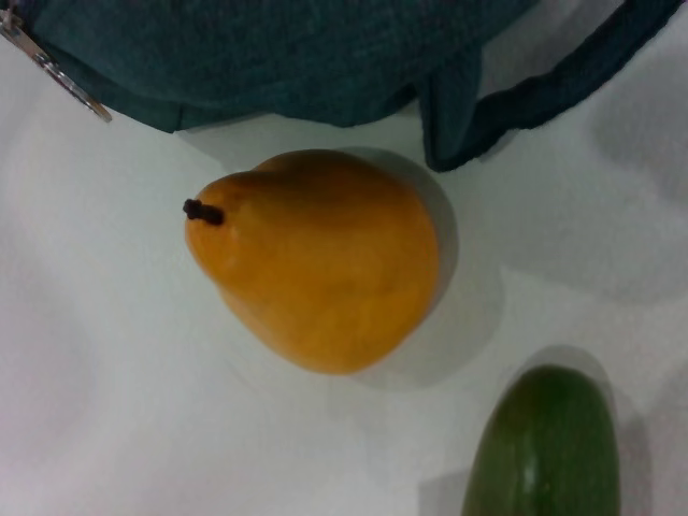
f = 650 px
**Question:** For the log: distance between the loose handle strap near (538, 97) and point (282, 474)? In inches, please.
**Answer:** ~6.5 in

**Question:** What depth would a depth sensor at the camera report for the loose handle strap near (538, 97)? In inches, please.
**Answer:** ~8.6 in

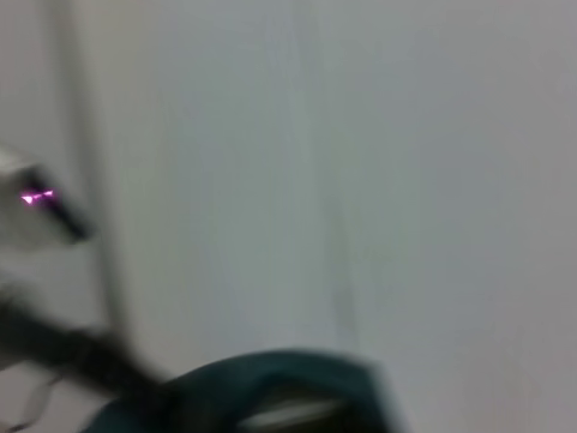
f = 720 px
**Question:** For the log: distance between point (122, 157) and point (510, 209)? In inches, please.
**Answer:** ~30.7 in

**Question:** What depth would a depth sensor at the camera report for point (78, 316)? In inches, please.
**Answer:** ~54.2 in

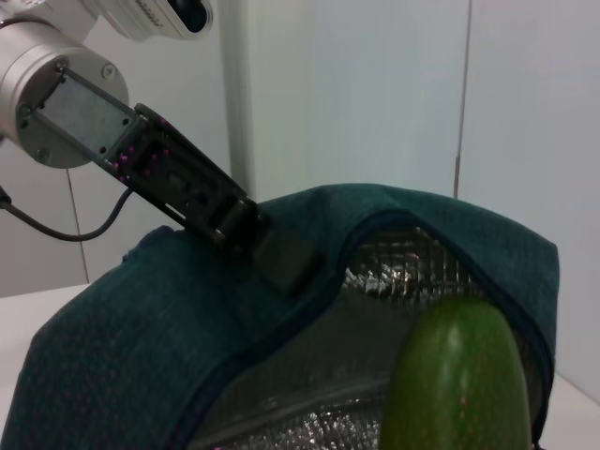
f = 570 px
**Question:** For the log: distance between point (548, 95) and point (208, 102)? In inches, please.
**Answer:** ~35.5 in

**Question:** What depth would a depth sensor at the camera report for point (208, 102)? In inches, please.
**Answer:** ~48.2 in

